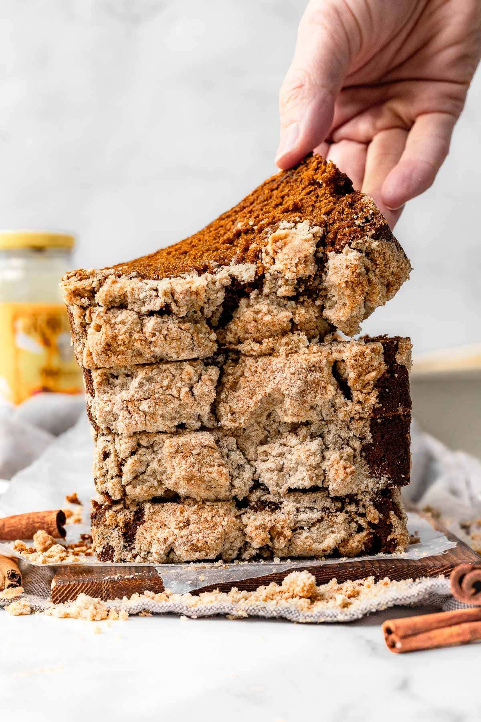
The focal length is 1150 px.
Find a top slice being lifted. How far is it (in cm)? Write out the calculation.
Location: (247, 276)
Edges: (73, 334), (388, 230)
Span in the image = √((388 − 73)² + (334 − 230)²) = 332 px
Real span ≈ 11.0 cm
Distance = focal length × real span / span in the image = 1150 × 11.0 / 332 = 38.1 cm
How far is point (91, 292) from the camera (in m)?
0.381
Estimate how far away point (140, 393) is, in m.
0.382
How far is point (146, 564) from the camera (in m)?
0.385
